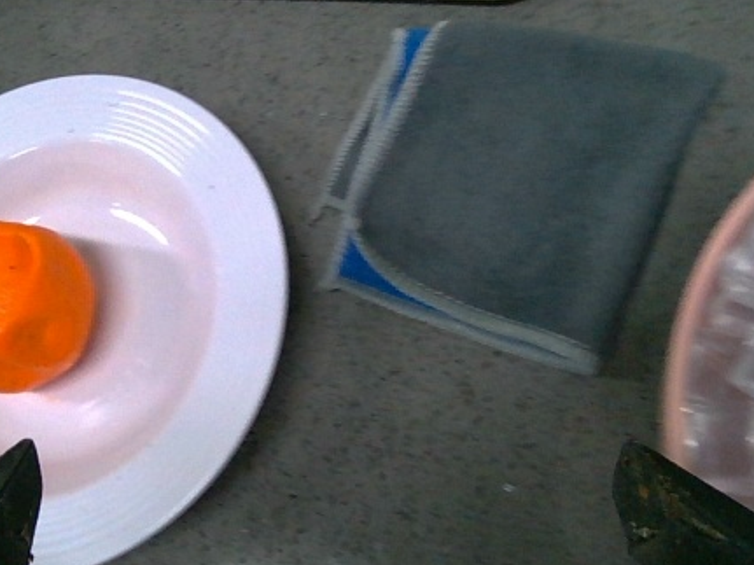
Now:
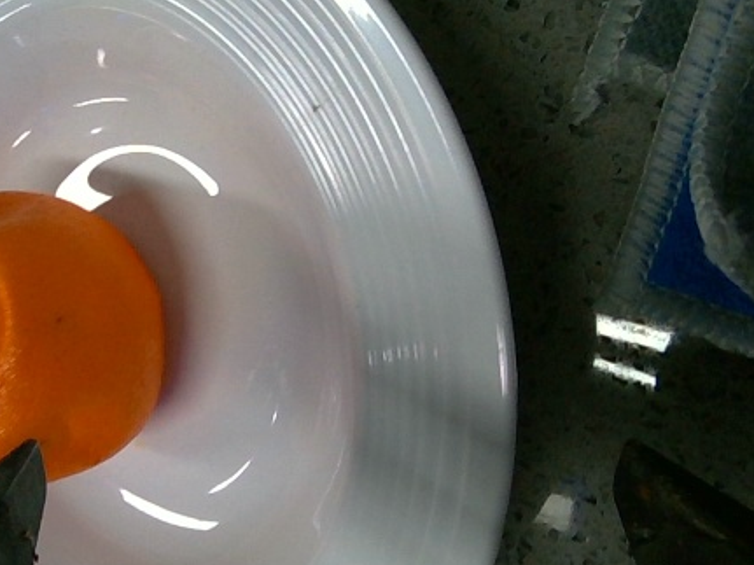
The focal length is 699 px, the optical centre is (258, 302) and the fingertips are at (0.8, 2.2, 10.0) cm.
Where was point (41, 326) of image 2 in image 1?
[51, 272]
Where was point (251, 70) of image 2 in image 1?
[178, 176]
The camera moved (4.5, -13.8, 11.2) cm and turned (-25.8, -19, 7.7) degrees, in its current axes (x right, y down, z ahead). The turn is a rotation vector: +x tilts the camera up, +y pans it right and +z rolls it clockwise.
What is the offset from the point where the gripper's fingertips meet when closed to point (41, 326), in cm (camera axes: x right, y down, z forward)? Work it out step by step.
Same point in image 1: (51, 272)
Lens distortion: small
Corrected for the turn = (51, 272) rotated by (25.8, 19, -7.7) degrees = (256, -50)
Parallax in y = -50 - 326 = -376 px
Pixels from centre = -50 - 302 = -352 px
Depth = (focal length × move down - pixels from centre × move ahead) / parallax = (699 × (-13.8) - (-352) × 11.2) / (-376) = (-9646.2 - (-3942.4)) / (-376) = -5703.8 / (-376) = 15.2 cm
Right of the camera = (x - centre x) × depth / focal length = (41 - 258) × 15.2 / 699 = -4.7 cm
Down from the camera = (y - centre y) × depth / focal length = (326 - 302) × 15.2 / 699 = 0.5 cm
From the fingertips = (right, down, depth) - fingertips = (-4.7, 0.5, 15.2) - (0.8, 2.2, 10.0) = (-5.5, -1.7, 5.2) cm
Would closing now pinch that exact spot? no
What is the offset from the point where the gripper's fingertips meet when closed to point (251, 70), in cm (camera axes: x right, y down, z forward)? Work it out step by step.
Same point in image 1: (178, 176)
Lens distortion: small
Corrected for the turn = (178, 176) rotated by (25.8, 19, -7.7) degrees = (379, -215)
Parallax in y = -215 - 70 = -285 px
Pixels from centre = -215 - 302 = -517 px
Depth = (focal length × move down - pixels from centre × move ahead) / parallax = (699 × (-13.8) - (-517) × 11.2) / (-285) = (-9646.2 - (-5790.4)) / (-285) = -3855.8 / (-285) = 13.5 cm
Right of the camera = (x - centre x) × depth / focal length = (251 - 258) × 13.5 / 699 = -0.1 cm
Down from the camera = (y - centre y) × depth / focal length = (70 - 302) × 13.5 / 699 = -4.5 cm
From the fingertips = (right, down, depth) - fingertips = (-0.1, -4.5, 13.5) - (0.8, 2.2, 10.0) = (-0.9, -6.7, 3.5) cm
Would closing now pinch that exact spot? no
